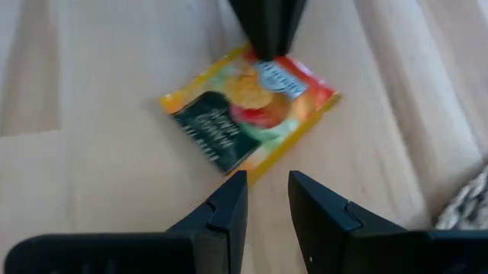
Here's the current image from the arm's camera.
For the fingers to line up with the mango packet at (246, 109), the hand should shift 12 millimetres left.
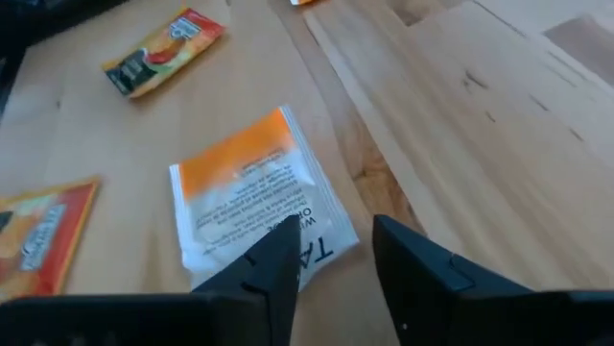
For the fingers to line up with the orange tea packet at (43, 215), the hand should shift 136 millimetres left.
